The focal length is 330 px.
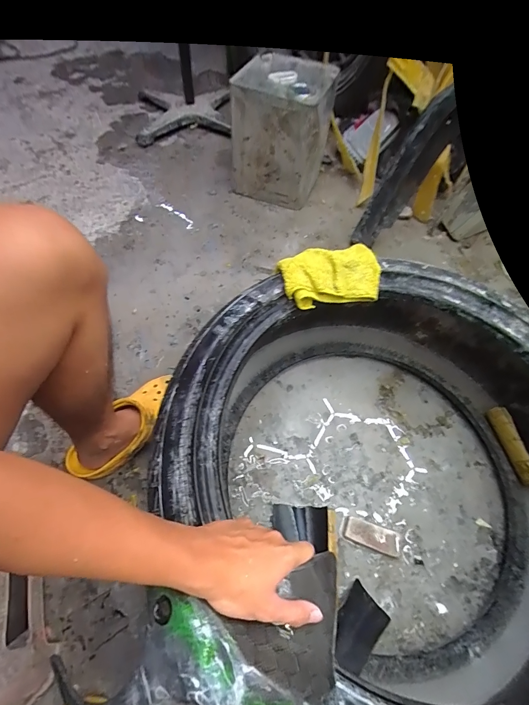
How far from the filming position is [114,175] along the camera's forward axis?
3.542 feet

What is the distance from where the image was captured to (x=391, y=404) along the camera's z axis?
0.717 m

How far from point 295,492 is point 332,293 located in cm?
36.6

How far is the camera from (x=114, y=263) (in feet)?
2.975

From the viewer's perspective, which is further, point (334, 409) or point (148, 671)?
point (334, 409)

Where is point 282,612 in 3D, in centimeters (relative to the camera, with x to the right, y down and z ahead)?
(1.6, 23.6, 30.2)

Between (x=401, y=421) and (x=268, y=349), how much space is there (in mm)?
320

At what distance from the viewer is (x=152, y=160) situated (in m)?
1.211

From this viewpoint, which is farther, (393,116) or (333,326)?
(393,116)

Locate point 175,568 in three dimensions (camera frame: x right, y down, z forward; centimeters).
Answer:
(-7.3, 17.9, 27.5)

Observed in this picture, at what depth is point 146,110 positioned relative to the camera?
1.283 m

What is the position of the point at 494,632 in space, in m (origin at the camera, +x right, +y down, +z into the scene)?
(0.341, 0.415, 0.492)

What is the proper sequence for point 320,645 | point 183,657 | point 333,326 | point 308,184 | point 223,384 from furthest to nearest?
point 308,184
point 333,326
point 223,384
point 320,645
point 183,657

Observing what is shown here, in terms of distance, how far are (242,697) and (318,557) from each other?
0.436 ft

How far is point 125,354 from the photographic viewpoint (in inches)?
29.75

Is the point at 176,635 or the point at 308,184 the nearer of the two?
the point at 176,635

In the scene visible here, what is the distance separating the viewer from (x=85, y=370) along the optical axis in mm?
365

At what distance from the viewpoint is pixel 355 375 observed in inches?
29.56

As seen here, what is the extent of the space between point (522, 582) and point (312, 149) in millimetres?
1046

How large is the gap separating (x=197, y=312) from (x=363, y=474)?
52.6 cm

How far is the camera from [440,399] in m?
0.727

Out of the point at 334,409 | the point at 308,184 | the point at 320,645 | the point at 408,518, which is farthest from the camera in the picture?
the point at 308,184

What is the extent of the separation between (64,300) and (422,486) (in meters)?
0.658
